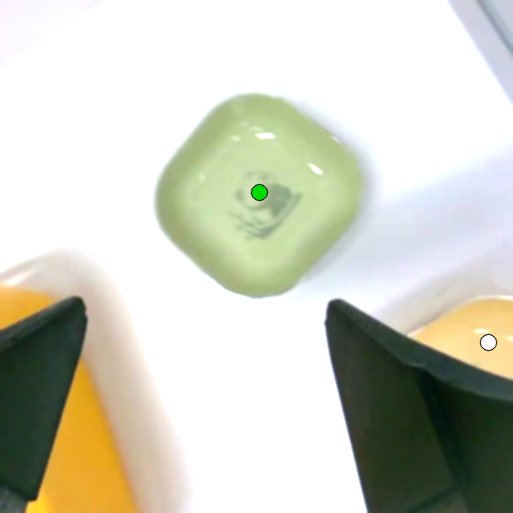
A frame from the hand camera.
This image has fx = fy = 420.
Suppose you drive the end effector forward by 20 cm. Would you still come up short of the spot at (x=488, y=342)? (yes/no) no
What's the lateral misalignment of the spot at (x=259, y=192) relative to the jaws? right by 3.8 cm
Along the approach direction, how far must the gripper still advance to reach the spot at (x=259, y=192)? 18.7 cm
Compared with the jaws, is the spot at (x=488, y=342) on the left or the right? right
